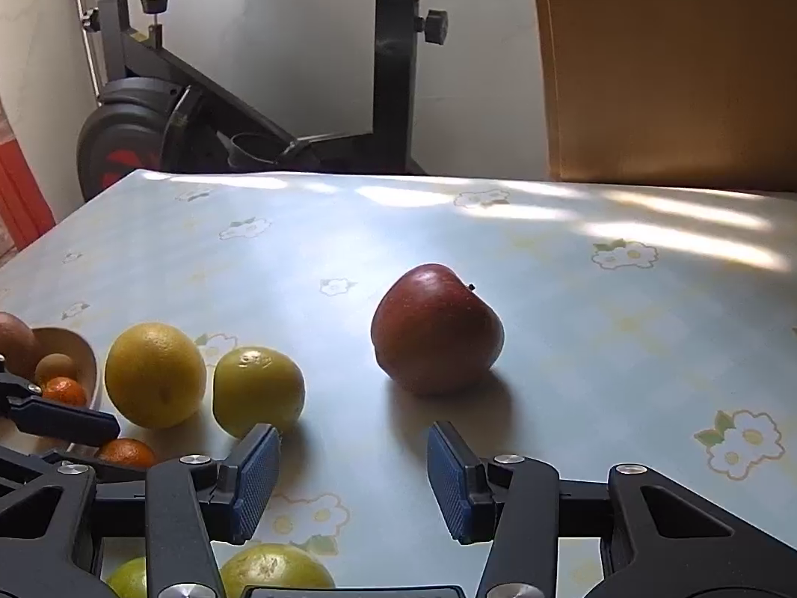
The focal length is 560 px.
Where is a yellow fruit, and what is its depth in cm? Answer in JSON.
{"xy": [155, 376], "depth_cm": 27.0}
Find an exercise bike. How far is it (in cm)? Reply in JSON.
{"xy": [164, 116], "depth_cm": 99.3}
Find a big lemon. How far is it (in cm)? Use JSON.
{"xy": [264, 565], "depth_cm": 17.1}
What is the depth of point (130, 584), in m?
0.160
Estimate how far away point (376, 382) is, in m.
0.294
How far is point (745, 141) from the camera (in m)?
0.380
